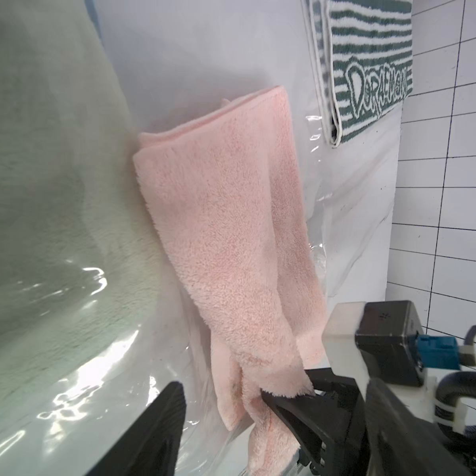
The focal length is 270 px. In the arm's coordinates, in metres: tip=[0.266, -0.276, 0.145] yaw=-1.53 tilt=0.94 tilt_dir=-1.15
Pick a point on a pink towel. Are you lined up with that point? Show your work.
Pink towel: pixel (217, 169)
Going straight down, the gripper lands at: (110, 301)
Offset right in the image ≈ 0.046 m
Offset up in the image ≈ 0.077 m
Image right, in the arm's axes = (cos(yaw), sin(yaw)) = (cos(-1.53), sin(-1.53)) = (0.041, -0.999)
Image up, in the arm's axes = (-sin(yaw), cos(yaw)) = (0.999, 0.041)
Move = offset right * image right + offset up * image up = 0.046 * (0.041, -0.999) + 0.077 * (0.999, 0.041) = (0.079, -0.043) m
New position = tip + move = (0.266, -0.276) + (0.079, -0.043) = (0.345, -0.319) m
Distance to move = sqrt(0.079^2 + (-0.043)^2) = 0.090 m
Lined up (within 0.02 m)? 0.090 >= 0.02, so no
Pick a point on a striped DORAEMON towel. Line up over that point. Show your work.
Striped DORAEMON towel: pixel (360, 32)
Going straight down, the gripper lands at: (110, 301)
Offset right in the image ≈ 0.324 m
Offset up in the image ≈ 0.258 m
Image right, in the arm's axes = (cos(yaw), sin(yaw)) = (cos(-1.53), sin(-1.53)) = (0.041, -0.999)
Image up, in the arm's axes = (-sin(yaw), cos(yaw)) = (0.999, 0.041)
Move = offset right * image right + offset up * image up = 0.324 * (0.041, -0.999) + 0.258 * (0.999, 0.041) = (0.271, -0.313) m
New position = tip + move = (0.266, -0.276) + (0.271, -0.313) = (0.537, -0.589) m
Distance to move = sqrt(0.271^2 + (-0.313)^2) = 0.414 m
Lined up to begin with (within 0.02 m)? 0.414 >= 0.02, so no
